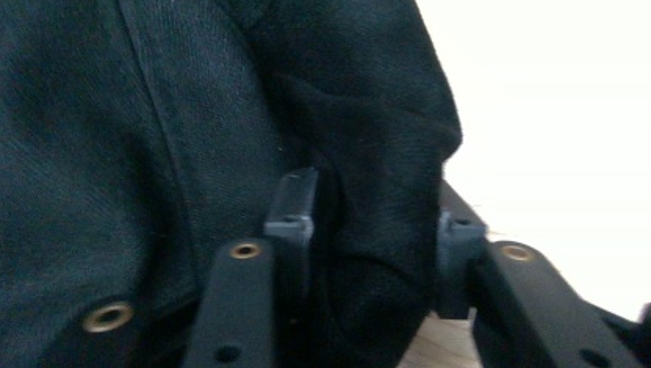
**Find the real distance, not the image one, between pixel <352, 115> and pixel <237, 163>.**
approx. 4.4 centimeters

**Depth reading at pixel <352, 115>?**
approx. 9.5 centimeters

**What's the 3D distance pixel <631, 66> to pixel <604, 168>?**
approx. 3.8 centimeters

**What's the depth of pixel <631, 66> in this frame?**
approx. 11.8 centimeters

**How far is pixel <617, 349> away from pixel <413, 256>?**
approx. 3.9 centimeters

**Report the depth value at pixel <370, 301>.**
approx. 7.9 centimeters

**quick q: pixel <413, 256> under 10 centimeters from the cam? Answer yes or no.**
yes

**Let me know the depth of pixel <237, 163>.**
approx. 11.5 centimeters

